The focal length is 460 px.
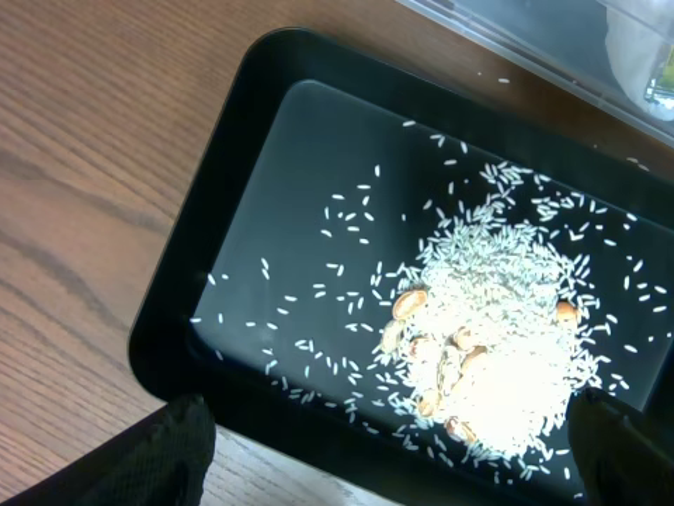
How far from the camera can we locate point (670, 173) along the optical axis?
0.230 metres

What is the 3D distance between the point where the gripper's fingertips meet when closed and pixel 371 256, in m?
0.158

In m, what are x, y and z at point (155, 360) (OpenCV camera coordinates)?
(-0.090, 0.054, 0.239)

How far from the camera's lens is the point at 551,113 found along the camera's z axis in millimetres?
238

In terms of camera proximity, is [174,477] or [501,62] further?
[501,62]

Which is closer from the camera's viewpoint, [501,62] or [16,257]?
[501,62]

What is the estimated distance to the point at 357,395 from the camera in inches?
9.88

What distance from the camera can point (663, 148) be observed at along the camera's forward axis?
0.230 meters

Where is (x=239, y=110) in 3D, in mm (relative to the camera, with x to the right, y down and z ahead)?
(-48, -71, 233)

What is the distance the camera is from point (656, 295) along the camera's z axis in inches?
9.04

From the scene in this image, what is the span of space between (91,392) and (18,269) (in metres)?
0.082

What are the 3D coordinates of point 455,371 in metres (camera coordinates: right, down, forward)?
(0.065, 0.064, 0.242)

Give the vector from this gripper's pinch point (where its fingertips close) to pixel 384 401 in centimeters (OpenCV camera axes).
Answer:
(1.7, 4.7, 15.4)

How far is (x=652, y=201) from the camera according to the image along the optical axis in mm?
217

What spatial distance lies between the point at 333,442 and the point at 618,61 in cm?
24.0

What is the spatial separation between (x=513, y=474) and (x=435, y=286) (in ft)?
0.369

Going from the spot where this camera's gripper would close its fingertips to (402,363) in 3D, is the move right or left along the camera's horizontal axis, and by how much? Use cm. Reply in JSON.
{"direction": "right", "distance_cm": 2.7}

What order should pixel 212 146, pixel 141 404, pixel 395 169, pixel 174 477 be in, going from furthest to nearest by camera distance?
pixel 141 404 > pixel 395 169 > pixel 212 146 > pixel 174 477

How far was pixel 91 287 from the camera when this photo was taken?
0.274 m

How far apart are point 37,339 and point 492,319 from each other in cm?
25.8

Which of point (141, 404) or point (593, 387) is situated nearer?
point (593, 387)

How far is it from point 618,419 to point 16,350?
312 millimetres

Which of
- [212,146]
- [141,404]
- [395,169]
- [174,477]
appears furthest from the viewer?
[141,404]

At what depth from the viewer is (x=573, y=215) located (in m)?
0.235

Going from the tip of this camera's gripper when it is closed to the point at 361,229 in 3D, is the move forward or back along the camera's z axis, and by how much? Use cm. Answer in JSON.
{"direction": "forward", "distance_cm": 15.5}

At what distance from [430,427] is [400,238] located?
0.105 meters

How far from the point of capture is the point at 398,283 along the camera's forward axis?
0.810 feet
